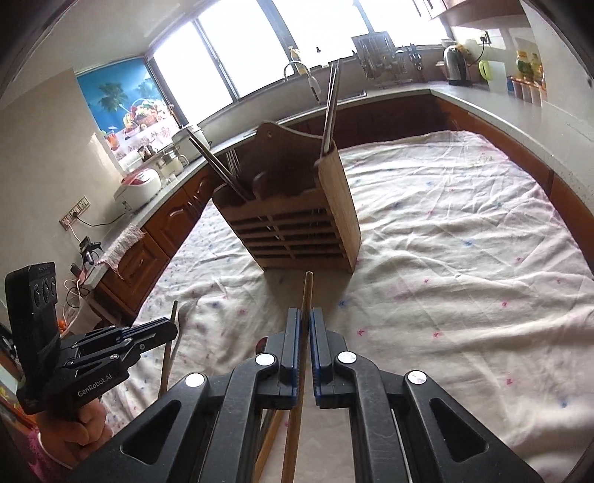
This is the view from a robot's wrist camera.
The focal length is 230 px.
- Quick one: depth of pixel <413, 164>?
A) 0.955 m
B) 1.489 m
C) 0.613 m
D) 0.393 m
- D
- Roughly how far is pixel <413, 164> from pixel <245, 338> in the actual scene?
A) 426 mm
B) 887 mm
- A
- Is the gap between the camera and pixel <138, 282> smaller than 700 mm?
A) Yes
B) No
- B
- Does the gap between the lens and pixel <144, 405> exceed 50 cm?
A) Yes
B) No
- B
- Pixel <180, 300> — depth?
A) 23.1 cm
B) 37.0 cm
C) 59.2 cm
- B
